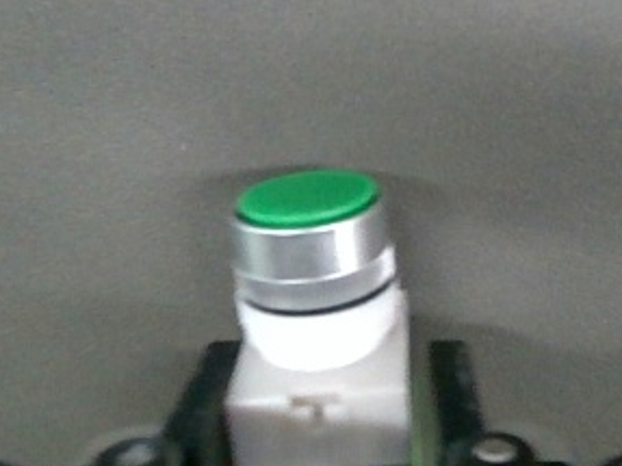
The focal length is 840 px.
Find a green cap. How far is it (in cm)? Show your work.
Location: (326, 196)
Edge pixels: (236, 213), (375, 186)
Apparent size = sqrt((375 - 236)**2 + (213 - 186)**2) = 142 px
True size ~ 2.4 cm
Depth = focal length * true size / apparent size = 840 * 2.4 / 142 = 14.2 cm
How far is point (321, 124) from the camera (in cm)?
16.0
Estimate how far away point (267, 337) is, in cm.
14.1
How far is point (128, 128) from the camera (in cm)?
16.1
